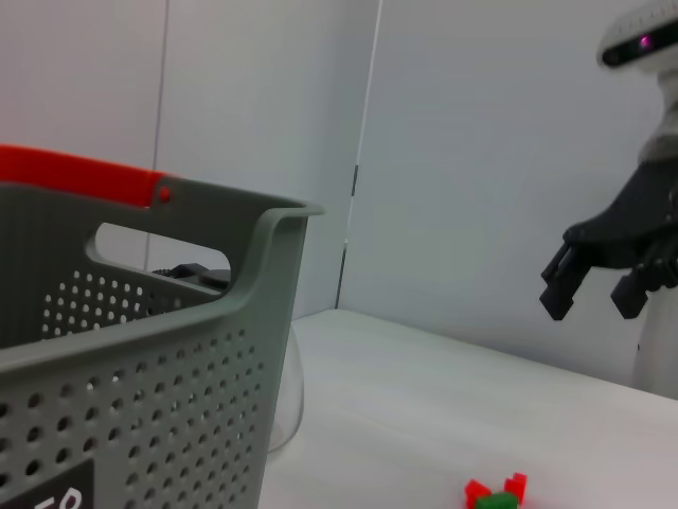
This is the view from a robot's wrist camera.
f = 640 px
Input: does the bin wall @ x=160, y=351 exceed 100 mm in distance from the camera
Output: yep
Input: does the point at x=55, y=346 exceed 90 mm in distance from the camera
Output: yep
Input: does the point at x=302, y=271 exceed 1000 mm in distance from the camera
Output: nope
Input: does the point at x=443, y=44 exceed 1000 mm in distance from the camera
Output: nope
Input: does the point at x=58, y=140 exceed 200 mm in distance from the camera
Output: yep
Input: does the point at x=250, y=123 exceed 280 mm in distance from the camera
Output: yep
